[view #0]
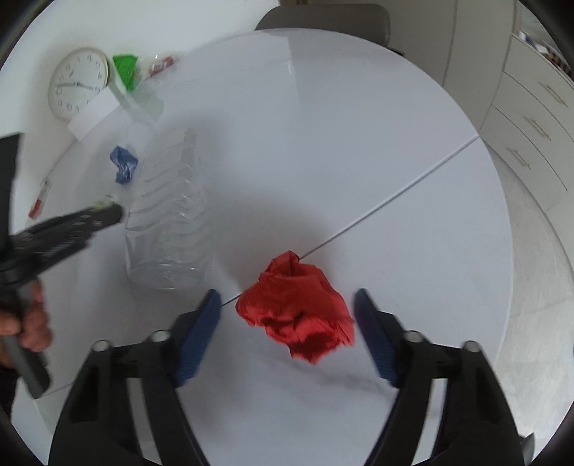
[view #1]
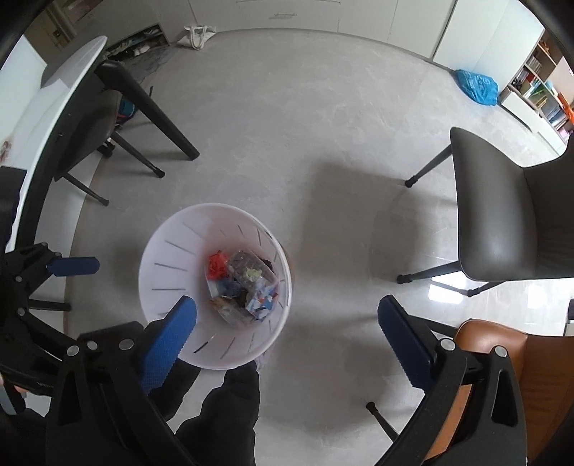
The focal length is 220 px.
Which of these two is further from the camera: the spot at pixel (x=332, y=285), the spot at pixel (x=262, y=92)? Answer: The spot at pixel (x=262, y=92)
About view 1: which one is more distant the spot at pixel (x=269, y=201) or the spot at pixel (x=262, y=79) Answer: The spot at pixel (x=262, y=79)
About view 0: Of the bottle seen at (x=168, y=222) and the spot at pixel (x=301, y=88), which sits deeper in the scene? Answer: The spot at pixel (x=301, y=88)
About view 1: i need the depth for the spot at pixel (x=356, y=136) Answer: 95.4 centimeters
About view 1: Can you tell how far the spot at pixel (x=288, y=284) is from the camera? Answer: 29.3 centimeters
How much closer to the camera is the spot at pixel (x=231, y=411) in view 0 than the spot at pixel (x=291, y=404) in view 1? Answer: 60.2 centimeters
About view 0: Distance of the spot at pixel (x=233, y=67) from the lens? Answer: 33.8 centimeters
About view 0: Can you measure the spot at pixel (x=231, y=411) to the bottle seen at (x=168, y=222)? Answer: 17.3 centimeters
